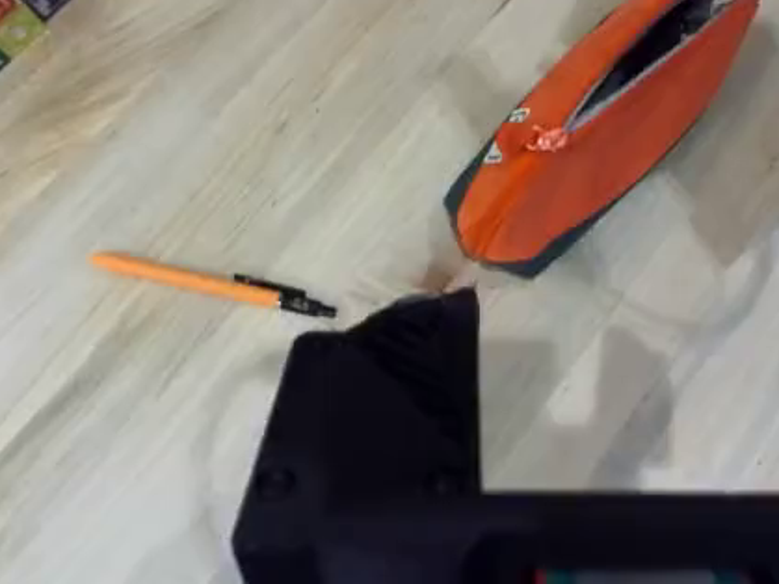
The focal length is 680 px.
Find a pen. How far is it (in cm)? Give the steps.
Position in the image: (246, 289)
Edge pixels: (92, 257), (334, 308)
Size in pixels = √((334 − 92)² + (308 − 257)²) = 247 px
Real size ≈ 14.4 cm
Distance = focal length × real size ÷ size in pixels = 680 × 14.4 ÷ 247 = 39.6 cm
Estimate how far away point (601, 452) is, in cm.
40.6
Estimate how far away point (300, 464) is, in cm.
10.9
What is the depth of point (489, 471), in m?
0.398
